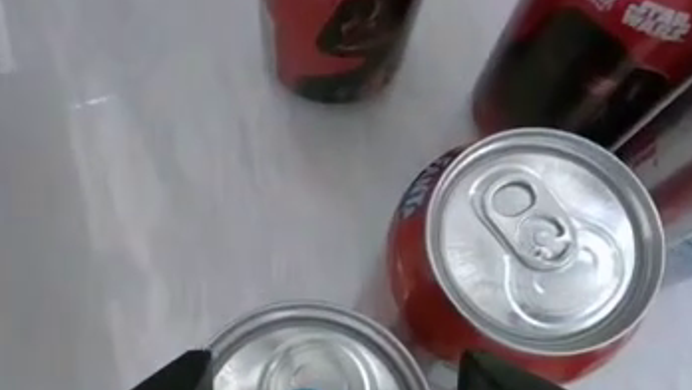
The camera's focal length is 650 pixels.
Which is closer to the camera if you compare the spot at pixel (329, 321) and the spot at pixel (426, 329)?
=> spot at pixel (329, 321)
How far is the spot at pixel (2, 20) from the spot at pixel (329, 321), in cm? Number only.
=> 26.0
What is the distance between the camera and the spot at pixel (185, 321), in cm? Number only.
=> 25.8
